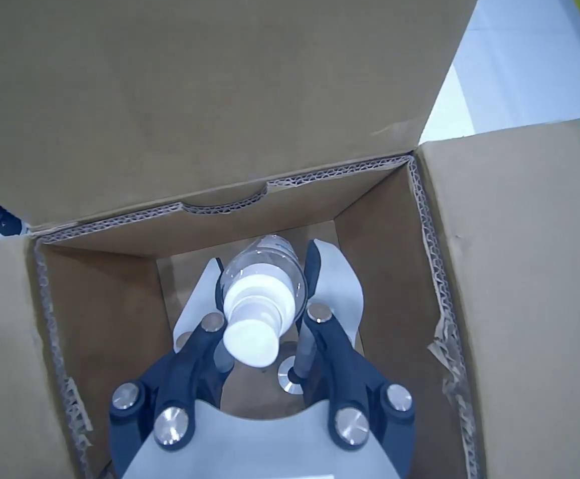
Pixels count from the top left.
How far into the scene is the spot at pixel (289, 68), counting from the camera? Tell me briefly. It's 9.3 cm away.
What distance separates the white cap @ (260, 301) from the camera? Tell me briefly. Close to 8.2 cm.
If I'm looking through this camera, how far away is the spot at pixel (62, 213)? Tell me briefly. Its depth is about 12.1 cm.
